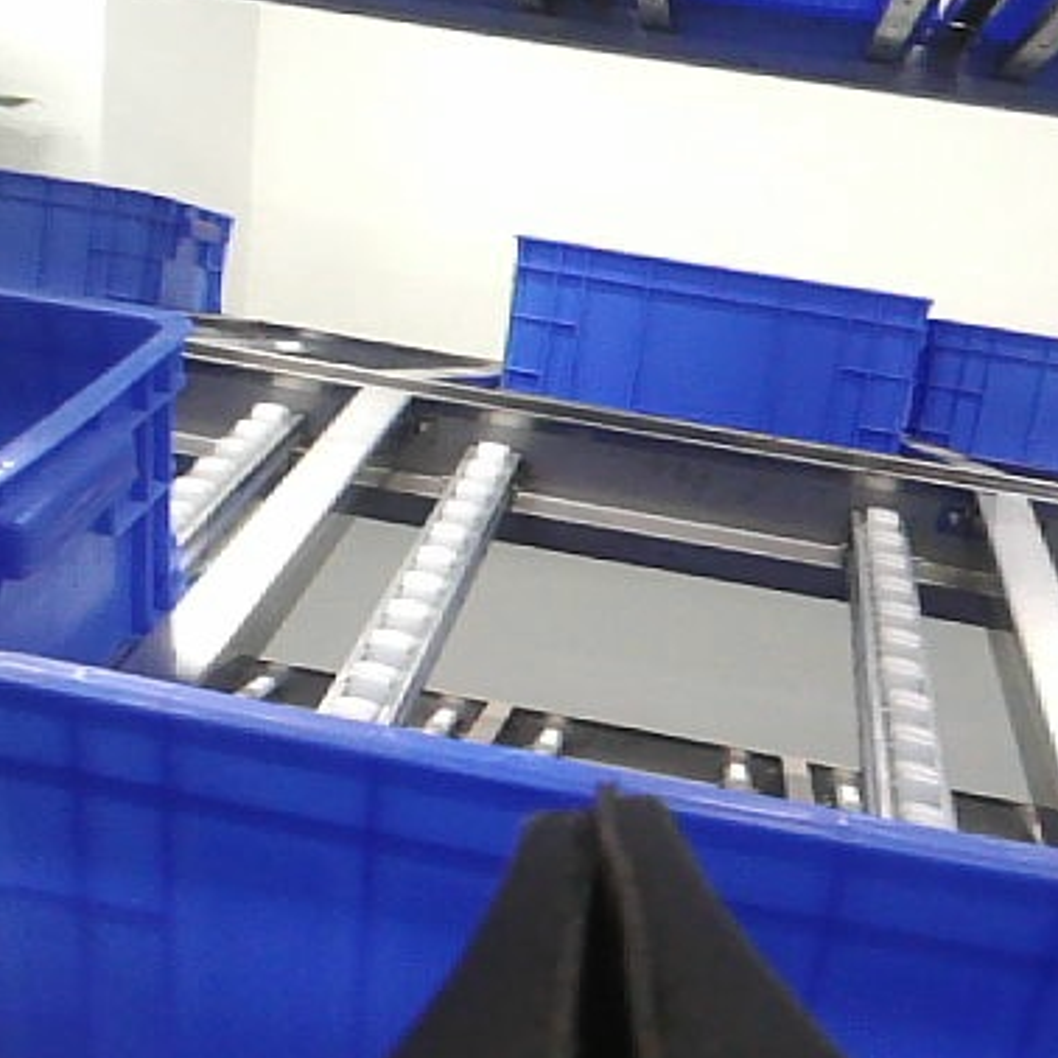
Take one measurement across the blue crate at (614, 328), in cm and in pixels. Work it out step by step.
Physical size ~ 41.2 cm
Edge pixels: (514, 315), (912, 376)
Apparent size = sqrt((912 - 514)**2 + (376 - 315)**2) = 403 px
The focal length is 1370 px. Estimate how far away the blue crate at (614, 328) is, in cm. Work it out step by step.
Distance = focal length * physical size / apparent size = 1370 * 41.2 / 403 = 140.1 cm
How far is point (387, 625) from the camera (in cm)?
80.3
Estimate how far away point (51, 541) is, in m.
0.575
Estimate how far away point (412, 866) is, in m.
0.419
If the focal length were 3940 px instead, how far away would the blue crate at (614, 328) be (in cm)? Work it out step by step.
Distance = focal length * physical size / apparent size = 3940 * 41.2 / 403 = 402.8 cm
